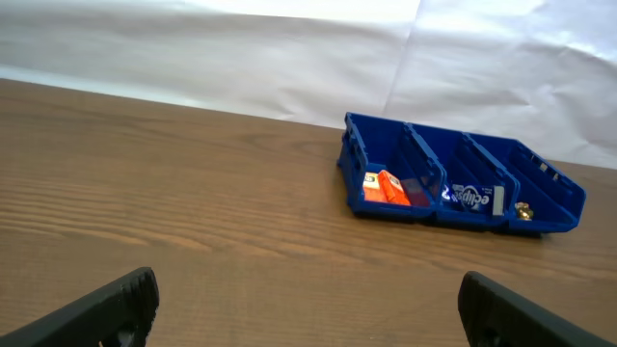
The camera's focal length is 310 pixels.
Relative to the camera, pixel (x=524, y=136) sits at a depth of 645 millimeters.
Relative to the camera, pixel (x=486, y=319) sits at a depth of 77 millimeters.
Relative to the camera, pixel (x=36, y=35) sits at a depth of 524 millimeters.
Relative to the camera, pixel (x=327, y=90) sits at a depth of 579 millimeters.
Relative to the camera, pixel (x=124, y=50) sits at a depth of 538 millimeters.
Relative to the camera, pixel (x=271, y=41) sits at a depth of 533 millimeters.
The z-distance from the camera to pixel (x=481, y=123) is 626 millimeters.
